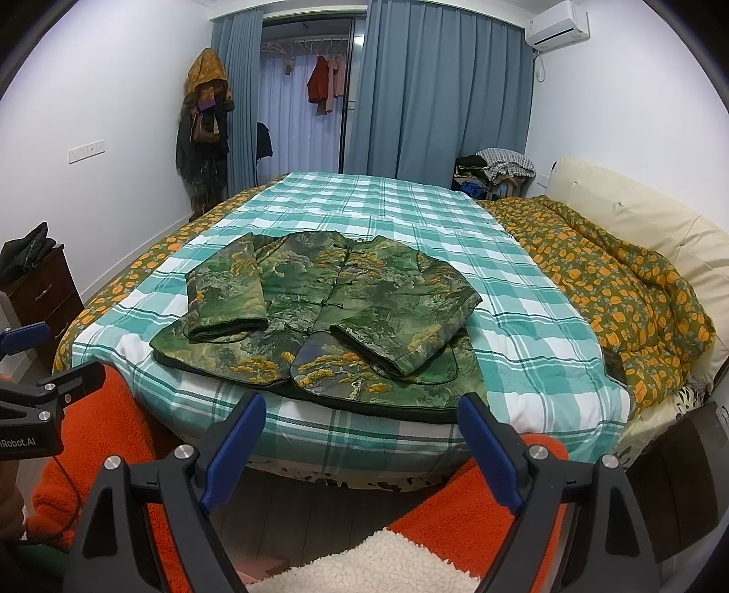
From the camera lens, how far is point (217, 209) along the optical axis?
111.8 cm

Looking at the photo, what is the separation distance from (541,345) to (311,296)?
0.52 m

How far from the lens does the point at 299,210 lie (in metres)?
1.11

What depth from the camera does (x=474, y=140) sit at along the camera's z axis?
2217 millimetres

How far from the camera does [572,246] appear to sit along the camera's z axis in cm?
89.6

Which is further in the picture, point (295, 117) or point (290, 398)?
point (295, 117)

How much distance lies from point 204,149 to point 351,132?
140.3 cm

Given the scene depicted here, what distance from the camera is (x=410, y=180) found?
2.43 meters

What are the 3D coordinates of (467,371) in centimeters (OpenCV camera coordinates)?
(16.9, 8.8, 41.3)

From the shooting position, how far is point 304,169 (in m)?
3.75

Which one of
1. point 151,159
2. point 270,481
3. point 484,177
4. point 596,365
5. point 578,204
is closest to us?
point 596,365

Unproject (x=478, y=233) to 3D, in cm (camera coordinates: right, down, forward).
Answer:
(52.5, -36.1, 113.0)

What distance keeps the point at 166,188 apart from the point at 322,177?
1580mm

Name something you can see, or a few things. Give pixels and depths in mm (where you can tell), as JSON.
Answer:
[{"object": "orange-flowered quilt", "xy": [629, 292]}, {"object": "cream headboard", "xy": [638, 219]}, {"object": "bed", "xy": [524, 292], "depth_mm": 736}]

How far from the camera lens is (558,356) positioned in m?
0.50

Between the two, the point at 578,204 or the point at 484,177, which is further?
the point at 484,177

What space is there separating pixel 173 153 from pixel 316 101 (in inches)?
85.40

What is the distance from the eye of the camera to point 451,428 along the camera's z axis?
37.1 centimetres
